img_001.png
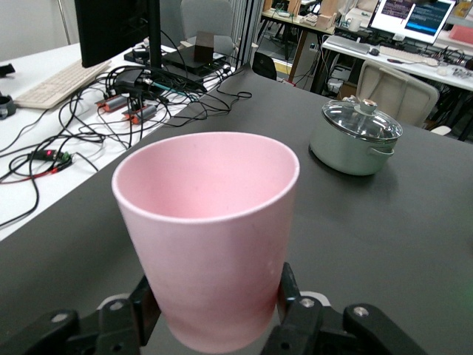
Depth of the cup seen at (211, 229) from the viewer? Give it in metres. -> 0.08 m
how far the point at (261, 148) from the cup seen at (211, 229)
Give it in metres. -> 0.06 m
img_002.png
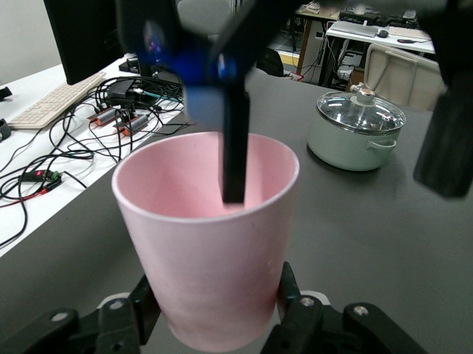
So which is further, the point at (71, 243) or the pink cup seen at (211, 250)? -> the point at (71, 243)
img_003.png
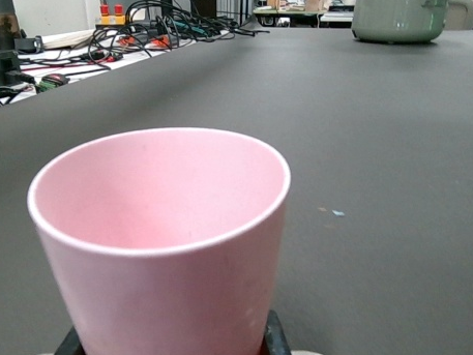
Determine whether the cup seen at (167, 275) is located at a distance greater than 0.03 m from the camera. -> yes
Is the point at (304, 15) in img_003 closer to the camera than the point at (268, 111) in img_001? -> no
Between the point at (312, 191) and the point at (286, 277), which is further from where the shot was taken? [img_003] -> the point at (312, 191)
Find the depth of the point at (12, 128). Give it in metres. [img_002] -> 0.87 m
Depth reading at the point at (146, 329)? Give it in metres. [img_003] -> 0.09 m
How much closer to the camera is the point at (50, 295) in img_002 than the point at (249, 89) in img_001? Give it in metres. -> 0.72 m
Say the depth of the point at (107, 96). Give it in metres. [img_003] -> 0.56 m
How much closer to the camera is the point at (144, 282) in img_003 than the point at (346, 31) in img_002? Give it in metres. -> 1.94 m
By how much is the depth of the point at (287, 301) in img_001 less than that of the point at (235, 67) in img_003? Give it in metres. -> 0.67 m
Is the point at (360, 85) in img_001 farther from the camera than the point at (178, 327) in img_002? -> yes
